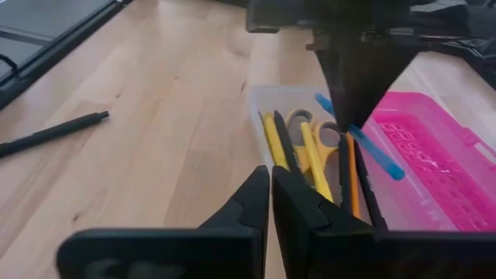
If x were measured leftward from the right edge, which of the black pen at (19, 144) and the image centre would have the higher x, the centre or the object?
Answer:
The object
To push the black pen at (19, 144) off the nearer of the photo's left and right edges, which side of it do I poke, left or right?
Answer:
Right
